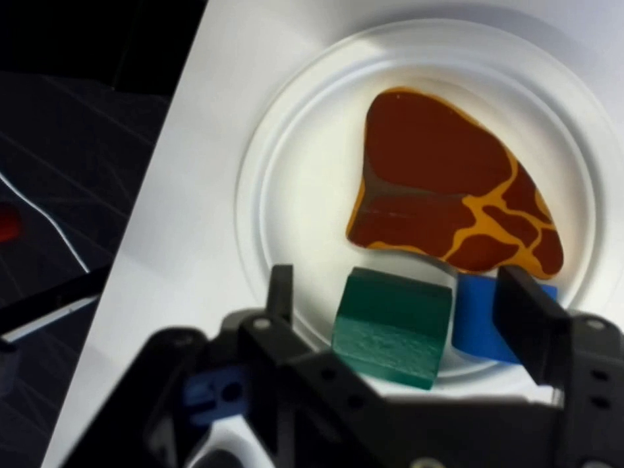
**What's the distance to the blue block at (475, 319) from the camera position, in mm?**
183 mm

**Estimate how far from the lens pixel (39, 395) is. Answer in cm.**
130.9 cm

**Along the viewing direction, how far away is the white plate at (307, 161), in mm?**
202 mm

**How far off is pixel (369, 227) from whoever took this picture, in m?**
0.194 m

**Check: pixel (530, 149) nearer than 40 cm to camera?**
Yes

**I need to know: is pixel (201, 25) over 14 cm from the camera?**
Yes

